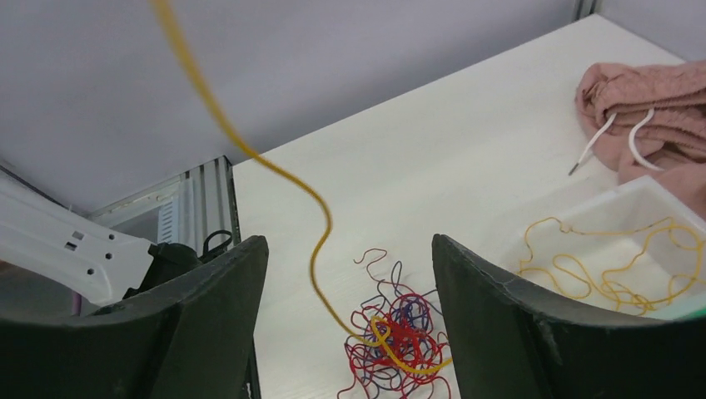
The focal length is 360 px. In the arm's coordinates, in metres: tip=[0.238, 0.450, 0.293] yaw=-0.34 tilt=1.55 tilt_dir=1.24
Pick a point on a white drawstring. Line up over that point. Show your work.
White drawstring: at (640, 160)
Spot straight below the gripper: (417, 383)
Offset right in the image ~ 0.275 m
Offset up in the image ~ 0.203 m
Image right, in the arm's axes = (cos(yaw), sin(yaw)) = (cos(-0.34), sin(-0.34)) = (0.943, -0.333)
Image up, in the arm's axes = (-sin(yaw), cos(yaw)) = (0.333, 0.943)
Move = offset right * image right + offset up * image up = 0.275 * (0.943, -0.333) + 0.203 * (0.333, 0.943) = (0.327, 0.100) m
Target = tip + move = (0.238, 0.450) + (0.327, 0.100) = (0.565, 0.550) m
Distance to move = sqrt(0.327**2 + 0.100**2) = 0.342 m
Lined up to begin with (within 0.02 m)? 0.342 >= 0.02, so no
